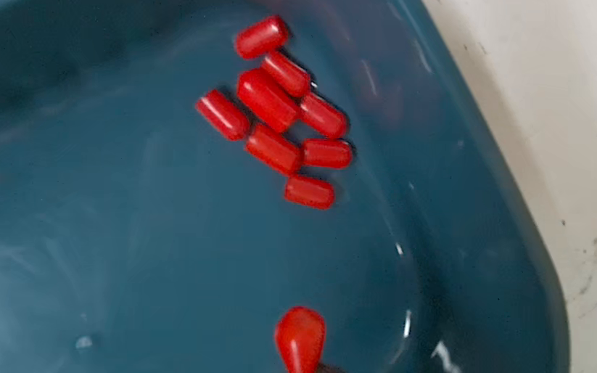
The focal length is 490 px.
Prompt: Range to the box at pixel [46, 230]? Say it as you would aloud.
Response: Sixteen centimetres

Prompt: Quick one: depth of pixel [550, 39]? Say it as you would aloud.
Response: Twenty-one centimetres

Prompt: From where this photo was taken, how far away is pixel [195, 199]? Say it as you would aloud.
Response: Seventeen centimetres

Prompt: Check whether the distance from the camera to pixel [104, 96] exceeds 40 centimetres.
Response: No

Prompt: Pixel [82, 152] is how far from the camera? Say it as you would aloud.
Response: Sixteen centimetres

